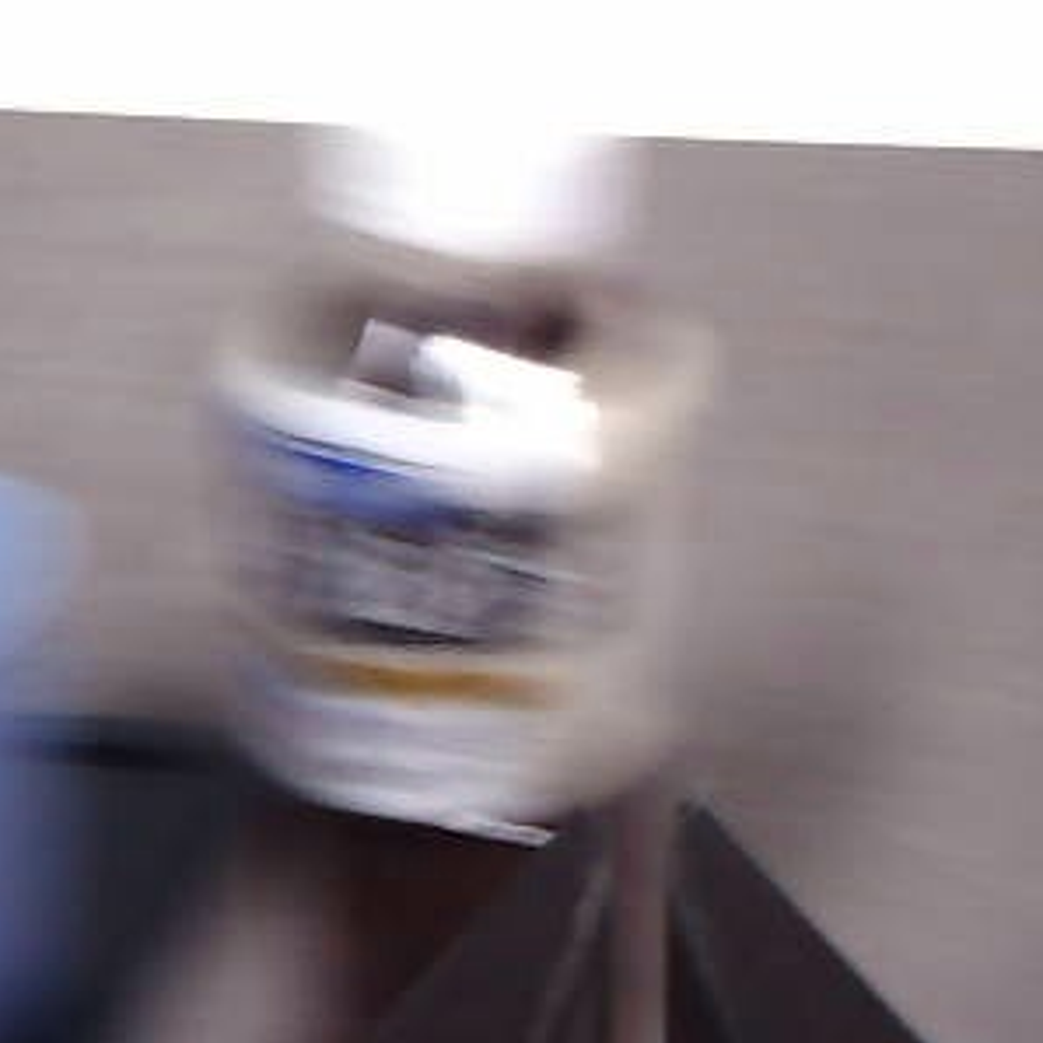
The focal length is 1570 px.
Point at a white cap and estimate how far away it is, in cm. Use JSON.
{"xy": [474, 190], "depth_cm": 20.8}
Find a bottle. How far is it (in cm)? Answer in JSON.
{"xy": [456, 407], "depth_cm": 21.0}
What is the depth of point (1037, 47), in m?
0.678
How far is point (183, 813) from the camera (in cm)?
37.1
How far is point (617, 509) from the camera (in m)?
0.231
